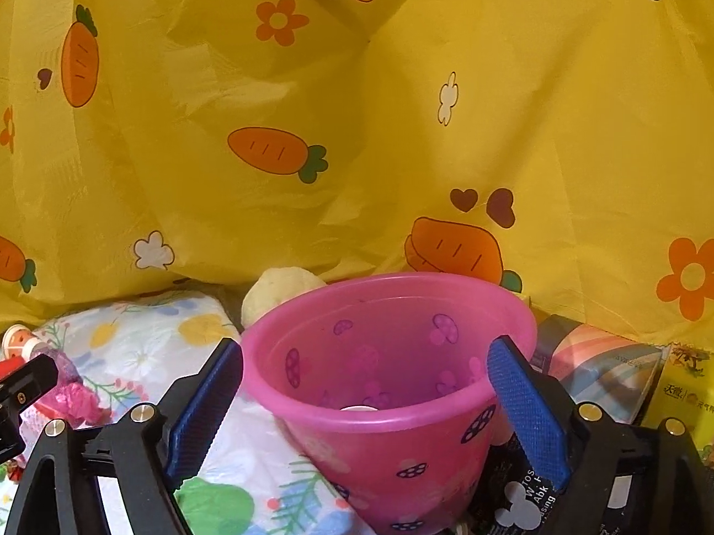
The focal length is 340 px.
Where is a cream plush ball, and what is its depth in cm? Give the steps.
Pixel: (278, 285)
Opposite edges: (241, 307), (308, 271)
Size in the image = √((308 − 241)² + (307 − 271)²) = 76 px
Actual size ≈ 11.4 cm
Distance = focal length × actual size ÷ size in the image = 340 × 11.4 ÷ 76 = 51.0 cm
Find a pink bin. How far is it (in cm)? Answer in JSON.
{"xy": [400, 345], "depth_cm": 38.6}
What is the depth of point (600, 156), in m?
0.269
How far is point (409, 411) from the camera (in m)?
0.166
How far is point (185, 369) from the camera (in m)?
0.335
